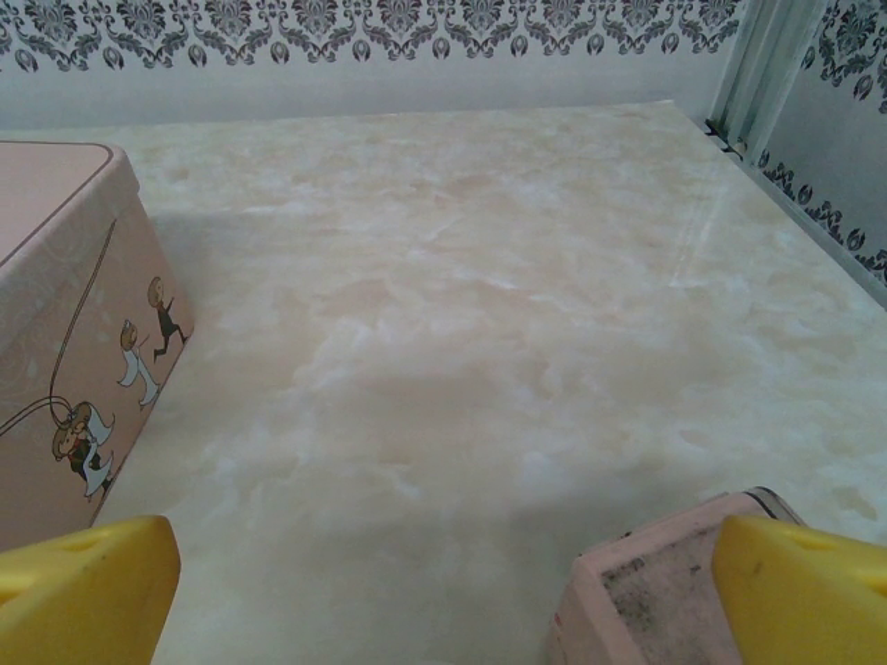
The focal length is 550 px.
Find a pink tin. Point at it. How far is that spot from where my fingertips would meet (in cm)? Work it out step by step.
Where the fingertips would meet: pixel (447, 544), depth ≈ 9.3 cm
Pink tin: pixel (97, 324), depth ≈ 18.0 cm
Ahead = object depth − fingertip depth = 18.0 − 9.3 = 8.7 cm
Right of the fingertips ≈ -11.6 cm
Down from the fingertips ≈ -4.0 cm
Total distance = √(ahead² + right² + down²) = √(8.7² + (-11.6)² + (-4.0)²) = 15.0 cm
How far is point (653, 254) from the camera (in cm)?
29.2
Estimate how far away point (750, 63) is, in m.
0.42
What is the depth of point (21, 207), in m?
0.17
